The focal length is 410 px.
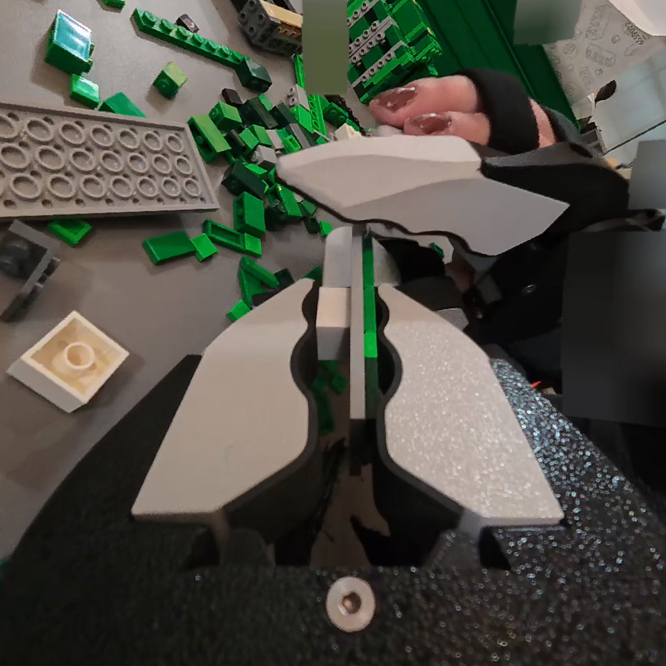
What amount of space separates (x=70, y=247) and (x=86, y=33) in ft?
0.26

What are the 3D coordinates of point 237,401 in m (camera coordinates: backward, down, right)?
(-0.084, 0.013, -0.019)

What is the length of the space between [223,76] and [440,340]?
0.588 ft

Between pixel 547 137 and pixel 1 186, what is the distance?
0.587ft

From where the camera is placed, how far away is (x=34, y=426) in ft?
0.32

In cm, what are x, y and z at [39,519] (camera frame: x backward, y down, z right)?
(-6.5, 2.8, -4.4)

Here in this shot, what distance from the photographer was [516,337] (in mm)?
187

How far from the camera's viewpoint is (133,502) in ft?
0.22

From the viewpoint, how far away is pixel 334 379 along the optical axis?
0.18 meters

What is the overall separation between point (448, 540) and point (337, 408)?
11.9cm

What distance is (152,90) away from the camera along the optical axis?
0.527ft

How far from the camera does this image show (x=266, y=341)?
100 mm

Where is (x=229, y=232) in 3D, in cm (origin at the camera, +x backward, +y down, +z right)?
(-16.1, -4.0, -4.0)

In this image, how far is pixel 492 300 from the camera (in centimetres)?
17.1

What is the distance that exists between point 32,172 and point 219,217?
6.4 centimetres

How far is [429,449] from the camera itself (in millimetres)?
74

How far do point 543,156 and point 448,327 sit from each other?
6.0cm

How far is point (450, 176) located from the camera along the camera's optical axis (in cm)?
11.0
